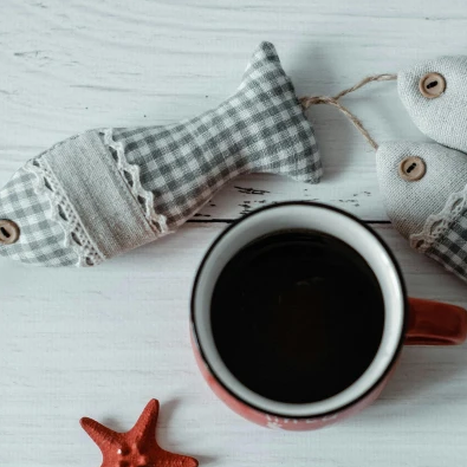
Q1. Give the 3D distance separating the red starfish seen at [131, 460] and the point at [103, 15]. (in centimetres) Answer in JSON.
A1. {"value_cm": 20.2}

Q2. How far into the scene is the point at [116, 462], counting from the camera (centimetres)? Answer in JSON.
A2. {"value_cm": 54.0}

Q3. what depth is the fabric fish toy seen at [148, 175] at
(in centimetres) Answer in JSON.
A3. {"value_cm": 53.5}

Q4. Need depth of the hanging loop on toy seen at [343, 108] from the camera. (in centimetres) Answer in JSON.
A4. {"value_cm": 57.0}

Q5. The red ceramic mug seen at [394, 316] — depth (centimetres)? Answer in JSON.
A5. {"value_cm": 50.0}

Q6. How far from the camera would you say the red starfish seen at [131, 460] is (centimetres)? Answer in JSON.
A6. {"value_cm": 54.0}

Q7. For this image, determine the depth of the point at [103, 15]. (in centimetres) Answer in JSON.
A7. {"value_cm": 57.7}

